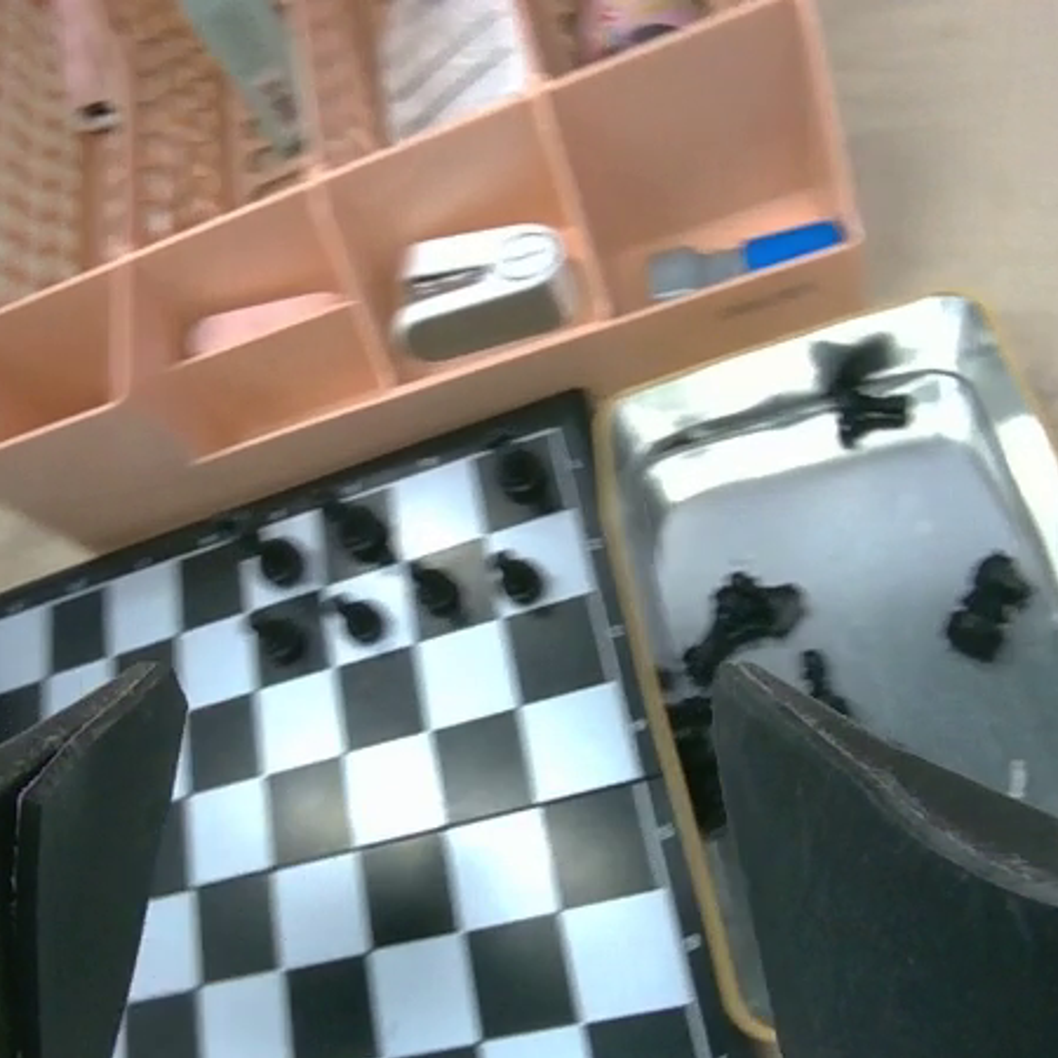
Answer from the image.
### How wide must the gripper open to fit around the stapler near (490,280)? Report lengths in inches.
1.6in

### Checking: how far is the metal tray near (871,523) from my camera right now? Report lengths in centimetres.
32.4cm

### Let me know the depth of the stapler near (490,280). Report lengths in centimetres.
34.8cm

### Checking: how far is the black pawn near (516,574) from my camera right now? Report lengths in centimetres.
34.0cm

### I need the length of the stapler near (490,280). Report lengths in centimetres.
6.1cm

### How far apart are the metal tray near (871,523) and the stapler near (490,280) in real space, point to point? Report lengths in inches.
5.8in

